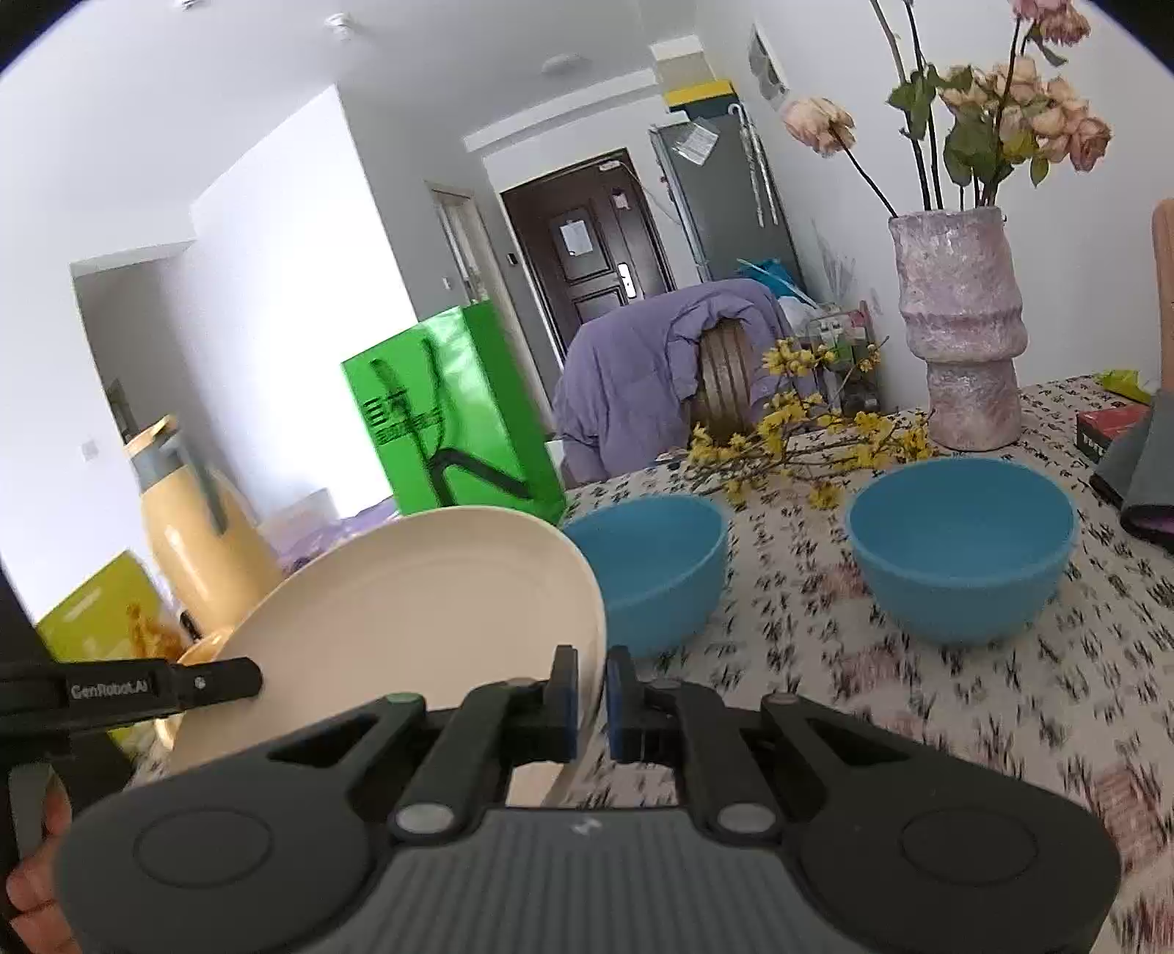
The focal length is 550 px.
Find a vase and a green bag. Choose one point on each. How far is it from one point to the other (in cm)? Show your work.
Vase: pixel (960, 293), depth ≈ 37.6 cm
Green bag: pixel (446, 409), depth ≈ 55.5 cm
Difference across the image ≈ 49.4 cm
Depth difference = 55.5 − 37.6 = 17.9 cm
Distance = √(difference across the image² + depth difference²) = √(49.4² + 17.9²) = 52.5 cm
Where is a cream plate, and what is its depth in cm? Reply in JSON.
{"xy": [438, 604], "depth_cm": 21.4}
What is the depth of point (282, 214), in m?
2.369
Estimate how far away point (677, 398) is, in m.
1.145
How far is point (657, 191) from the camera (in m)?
3.921
